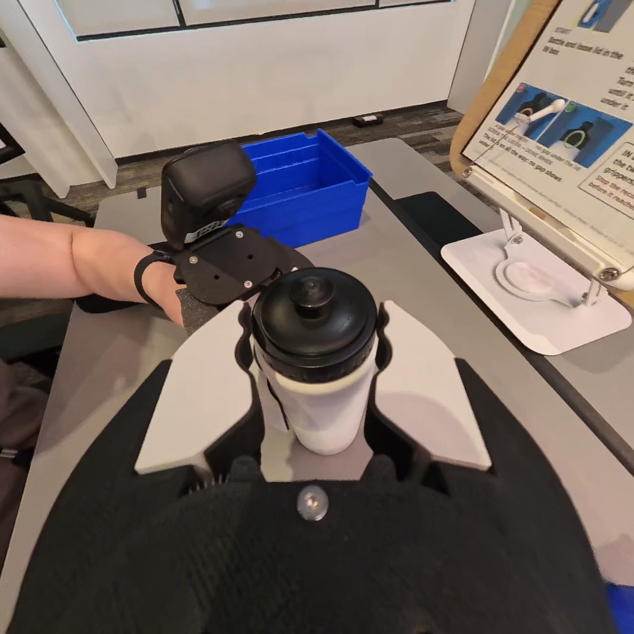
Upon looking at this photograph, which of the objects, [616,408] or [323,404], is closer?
[323,404]

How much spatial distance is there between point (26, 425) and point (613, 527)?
613mm

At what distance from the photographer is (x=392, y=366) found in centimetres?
8.8

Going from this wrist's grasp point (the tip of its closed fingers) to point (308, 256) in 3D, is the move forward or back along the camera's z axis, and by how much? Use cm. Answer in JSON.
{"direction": "forward", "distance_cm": 31.8}

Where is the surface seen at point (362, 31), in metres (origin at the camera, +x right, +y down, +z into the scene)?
(0.378, -2.396, 2.230)

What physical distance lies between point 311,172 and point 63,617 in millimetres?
648

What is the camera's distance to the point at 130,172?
2.27 metres

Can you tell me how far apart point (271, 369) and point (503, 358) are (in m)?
0.33

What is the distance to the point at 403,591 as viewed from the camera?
0.04 meters

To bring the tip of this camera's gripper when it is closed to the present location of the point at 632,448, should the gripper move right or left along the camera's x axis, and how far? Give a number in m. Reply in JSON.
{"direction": "right", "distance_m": 0.324}

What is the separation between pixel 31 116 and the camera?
5.995ft

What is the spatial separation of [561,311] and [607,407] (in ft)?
0.43

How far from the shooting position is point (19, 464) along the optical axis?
28.7 cm

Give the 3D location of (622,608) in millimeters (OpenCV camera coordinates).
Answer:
(204, 195, 178)

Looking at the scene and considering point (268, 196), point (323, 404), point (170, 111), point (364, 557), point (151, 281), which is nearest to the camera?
point (364, 557)

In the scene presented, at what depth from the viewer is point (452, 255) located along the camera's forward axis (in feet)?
1.45

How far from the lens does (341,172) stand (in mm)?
497

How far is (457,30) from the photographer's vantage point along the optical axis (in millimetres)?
2436

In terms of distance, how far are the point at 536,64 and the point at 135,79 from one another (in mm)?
2804

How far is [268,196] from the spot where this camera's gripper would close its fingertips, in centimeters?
51.0

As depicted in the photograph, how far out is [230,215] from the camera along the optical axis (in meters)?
0.16

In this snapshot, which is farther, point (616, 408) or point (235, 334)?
point (616, 408)

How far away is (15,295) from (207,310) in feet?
1.05

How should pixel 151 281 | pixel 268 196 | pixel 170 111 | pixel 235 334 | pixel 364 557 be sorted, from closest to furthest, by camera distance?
pixel 364 557, pixel 235 334, pixel 151 281, pixel 268 196, pixel 170 111

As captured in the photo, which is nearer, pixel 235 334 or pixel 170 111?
pixel 235 334

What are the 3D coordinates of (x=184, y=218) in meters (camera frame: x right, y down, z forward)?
(-0.072, -0.053, 0.145)

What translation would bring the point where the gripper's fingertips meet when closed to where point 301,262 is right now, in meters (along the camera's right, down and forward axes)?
(-0.011, -0.039, 0.075)
